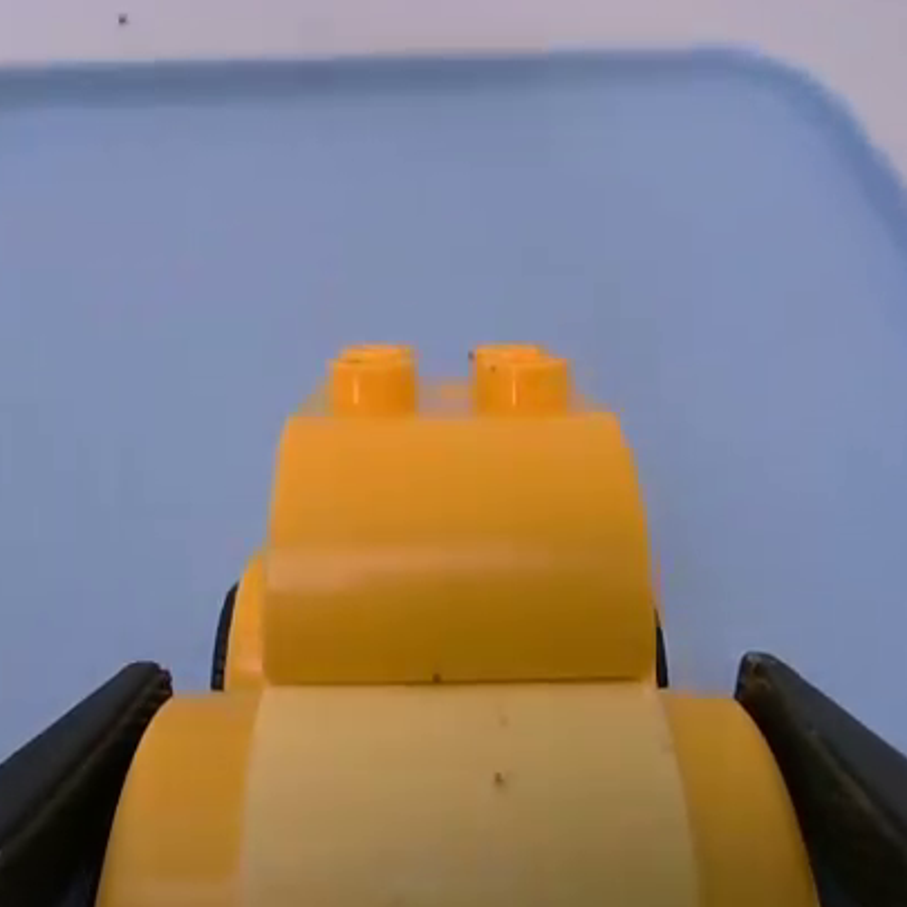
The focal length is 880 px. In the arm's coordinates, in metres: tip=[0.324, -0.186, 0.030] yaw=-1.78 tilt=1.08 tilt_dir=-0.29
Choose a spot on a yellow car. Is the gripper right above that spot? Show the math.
Yellow car: at (460, 547)
Going straight down, the gripper lands at: (450, 708)
Gap right in the image ≈ -0.002 m
Gap up in the image ≈ 0.006 m
Image right, in the arm's axes = (cos(yaw), sin(yaw)) = (cos(-1.78), sin(-1.78)) = (-0.208, -0.978)
Image up, in the arm's axes = (-sin(yaw), cos(yaw)) = (0.978, -0.208)
Move = gap right × image right + gap up × image up = -0.002 × (-0.208, -0.978) + 0.006 × (0.978, -0.208) = (0.006, 0.001) m
Target = tip + move = (0.324, -0.186) + (0.006, 0.001) = (0.330, -0.185) m
Length of the move = √(0.006² + 0.001²) = 0.006 m
Lined up (within 0.02 m)? 0.006 < 0.02, so yes
